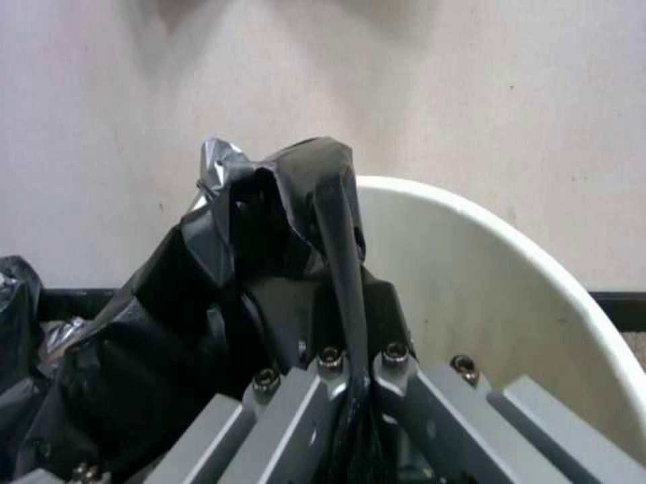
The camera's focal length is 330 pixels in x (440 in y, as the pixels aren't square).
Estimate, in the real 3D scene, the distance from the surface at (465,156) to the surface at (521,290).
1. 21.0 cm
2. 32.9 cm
1
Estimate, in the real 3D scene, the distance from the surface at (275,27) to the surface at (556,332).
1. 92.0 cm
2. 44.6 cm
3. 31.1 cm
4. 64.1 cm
3
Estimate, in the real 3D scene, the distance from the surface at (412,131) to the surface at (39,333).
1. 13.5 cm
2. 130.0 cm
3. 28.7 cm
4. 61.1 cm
4
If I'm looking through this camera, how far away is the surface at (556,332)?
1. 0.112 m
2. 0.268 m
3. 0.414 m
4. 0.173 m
4
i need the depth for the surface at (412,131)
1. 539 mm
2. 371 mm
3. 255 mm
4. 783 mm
2
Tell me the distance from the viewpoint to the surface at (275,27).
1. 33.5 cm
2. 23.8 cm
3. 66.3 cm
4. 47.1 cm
1
